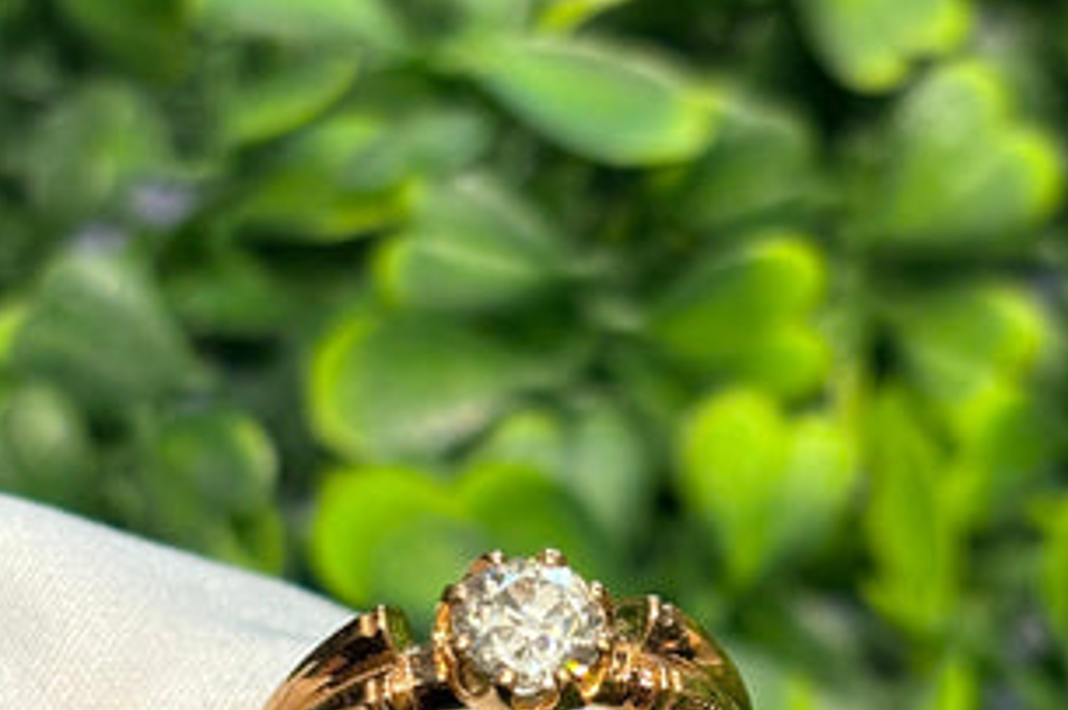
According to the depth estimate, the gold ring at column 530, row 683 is 153 millimeters from the camera.
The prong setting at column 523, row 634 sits 154 millimeters from the camera.
